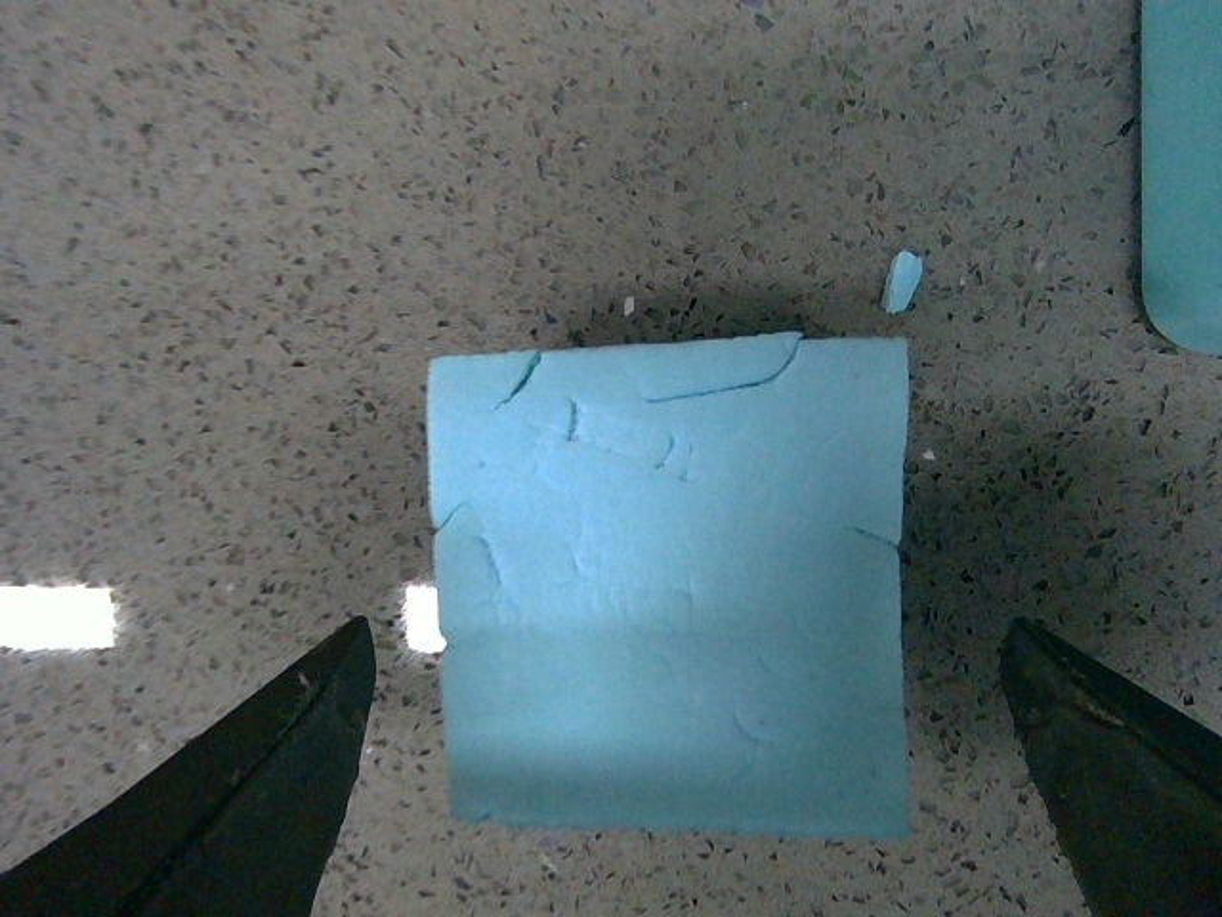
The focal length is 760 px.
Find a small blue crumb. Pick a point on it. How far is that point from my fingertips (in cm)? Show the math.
Where the fingertips would meet: at (671, 638), depth ≈ 10.0 cm
Small blue crumb: at (904, 281), depth ≈ 13.3 cm
Ahead = object depth - fingertip depth = 13.3 - 10.0 = 3.3 cm
Right of the fingertips ≈ 4.3 cm
Down from the fingertips ≈ -5.5 cm
Straight-line distance = sqrt(ahead^2 + right^2 + down^2) = sqrt(3.3^2 + 4.3^2 + (-5.5)^2) = 7.7 cm
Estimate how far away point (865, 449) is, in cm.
8.5
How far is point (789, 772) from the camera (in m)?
0.09
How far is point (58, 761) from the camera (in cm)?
16.0
